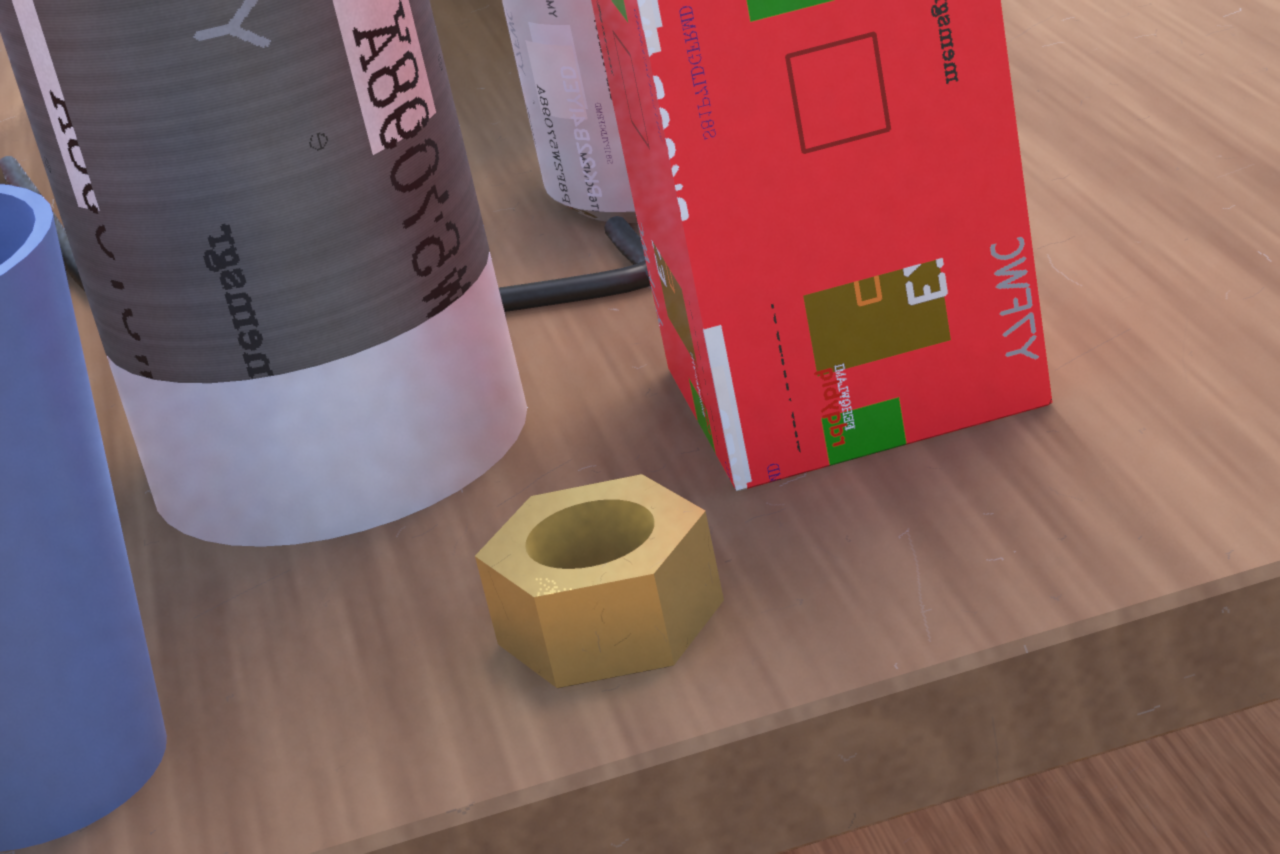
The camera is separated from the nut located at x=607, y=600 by 44.0 centimetres.
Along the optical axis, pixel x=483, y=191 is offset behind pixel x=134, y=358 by 17.1 centimetres.
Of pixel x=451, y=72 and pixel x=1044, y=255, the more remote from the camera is pixel x=451, y=72.
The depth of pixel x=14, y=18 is 47.9 centimetres.
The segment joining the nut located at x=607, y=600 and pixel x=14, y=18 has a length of 16.8 centimetres.
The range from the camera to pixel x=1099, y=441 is 49.1 centimetres.
